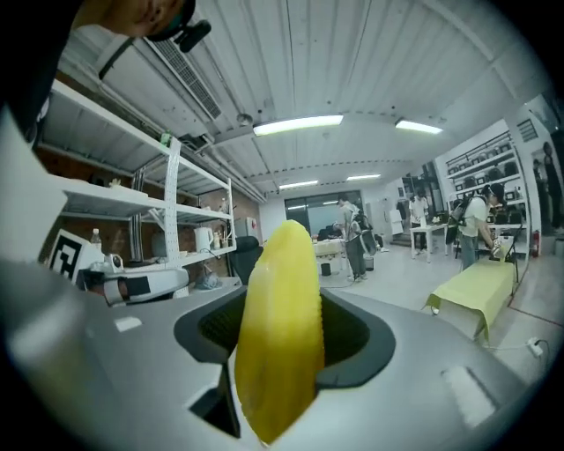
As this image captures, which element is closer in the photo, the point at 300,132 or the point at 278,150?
the point at 300,132

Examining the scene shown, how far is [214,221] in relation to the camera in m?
2.108

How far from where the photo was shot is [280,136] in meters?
2.165

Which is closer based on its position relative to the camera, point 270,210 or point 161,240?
point 161,240

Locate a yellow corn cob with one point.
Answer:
(278,336)

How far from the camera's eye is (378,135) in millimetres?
2095

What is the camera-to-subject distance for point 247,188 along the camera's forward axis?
3487mm

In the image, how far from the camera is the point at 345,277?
7.869 ft

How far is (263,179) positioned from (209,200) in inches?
74.58

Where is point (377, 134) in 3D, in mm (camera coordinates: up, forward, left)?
(1795, 2071, -1890)

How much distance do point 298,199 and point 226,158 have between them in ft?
10.217

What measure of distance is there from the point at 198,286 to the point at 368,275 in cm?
278.8

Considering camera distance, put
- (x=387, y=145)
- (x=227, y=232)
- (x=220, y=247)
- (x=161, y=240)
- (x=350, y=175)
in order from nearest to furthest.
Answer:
(x=161, y=240) < (x=220, y=247) < (x=227, y=232) < (x=387, y=145) < (x=350, y=175)

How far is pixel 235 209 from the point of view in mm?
3381

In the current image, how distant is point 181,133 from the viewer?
1236mm

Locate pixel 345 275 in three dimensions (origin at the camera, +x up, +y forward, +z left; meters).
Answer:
(-1.104, 2.545, -1.274)

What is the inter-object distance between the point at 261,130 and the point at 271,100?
1.541ft

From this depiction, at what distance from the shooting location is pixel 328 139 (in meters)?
2.337
